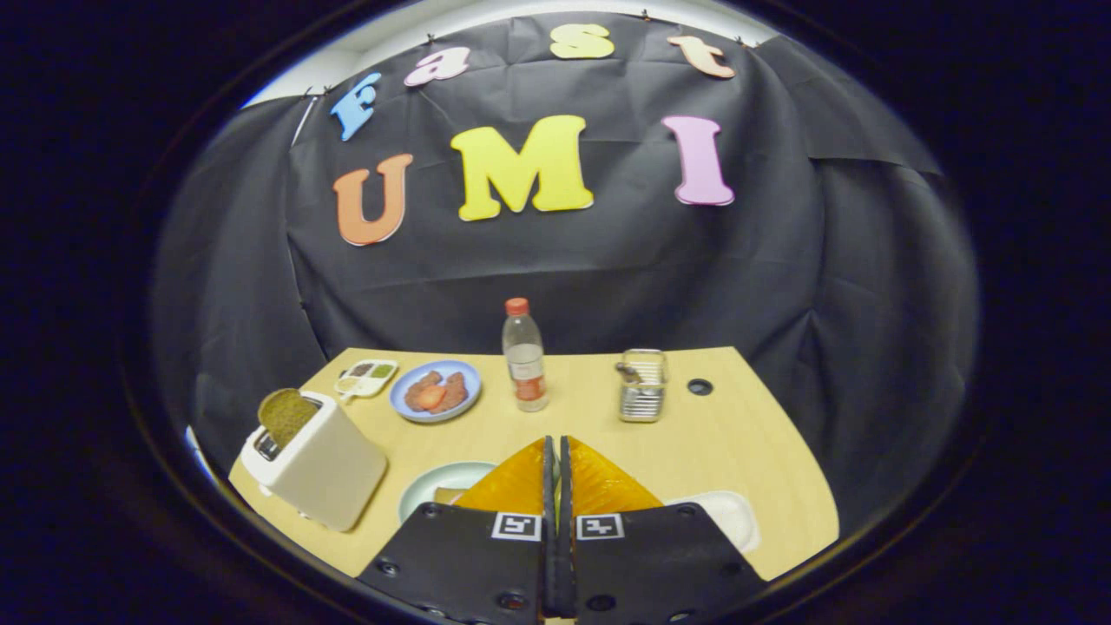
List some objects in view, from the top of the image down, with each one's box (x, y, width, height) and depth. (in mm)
colorful foam letter: [450, 115, 143, 105]; 606 mm
colorful foam letter: [662, 115, 72, 91]; 586 mm
colorful foam letter: [333, 154, 80, 93]; 673 mm
clear plastic bottle: [503, 298, 46, 113]; 435 mm
metal wire basket: [616, 349, 52, 73]; 486 mm
white divided sauce dish: [334, 359, 64, 39]; 565 mm
blue plate: [390, 360, 91, 63]; 562 mm
pale green plate: [398, 461, 98, 62]; 325 mm

